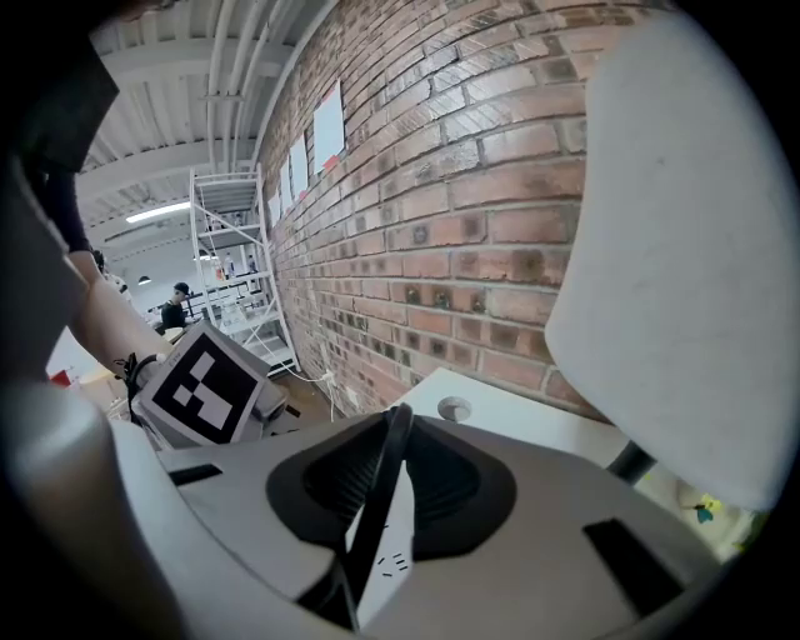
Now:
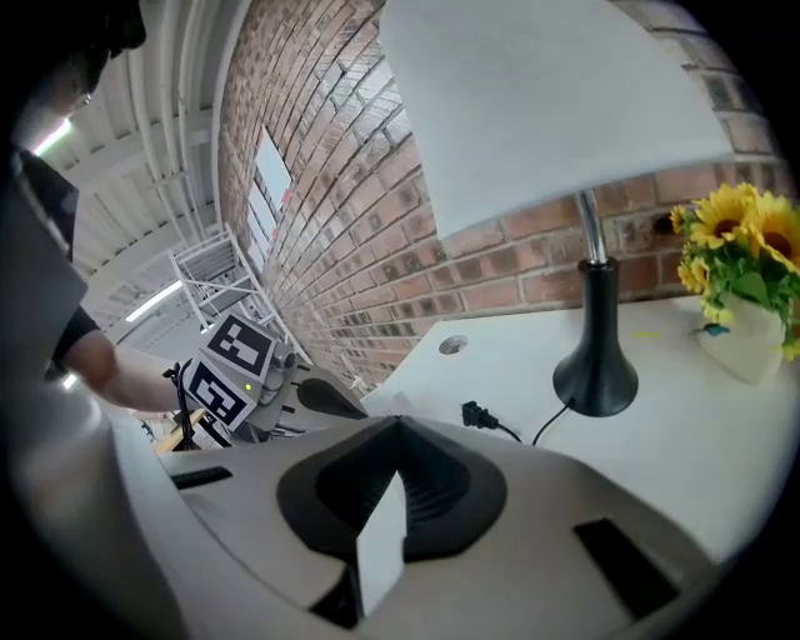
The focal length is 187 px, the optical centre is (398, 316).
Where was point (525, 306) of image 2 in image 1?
[540, 395]
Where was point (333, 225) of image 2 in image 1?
[369, 216]
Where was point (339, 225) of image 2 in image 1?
[376, 219]
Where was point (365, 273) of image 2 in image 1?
[384, 282]
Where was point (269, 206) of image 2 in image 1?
[308, 165]
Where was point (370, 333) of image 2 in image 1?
[361, 340]
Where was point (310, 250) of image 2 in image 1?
[332, 230]
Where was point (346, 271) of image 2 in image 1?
[363, 270]
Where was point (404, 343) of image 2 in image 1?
[394, 368]
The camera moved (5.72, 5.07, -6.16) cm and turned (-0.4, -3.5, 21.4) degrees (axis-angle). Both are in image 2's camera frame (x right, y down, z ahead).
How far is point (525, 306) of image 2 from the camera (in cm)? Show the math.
Match in image 1: (540, 395)
Lens distortion: too large to triangulate
Estimated depth ≈ 31.0 cm
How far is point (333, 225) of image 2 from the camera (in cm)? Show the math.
Match in image 1: (369, 216)
Lens distortion: too large to triangulate
Estimated depth ≈ 51.1 cm
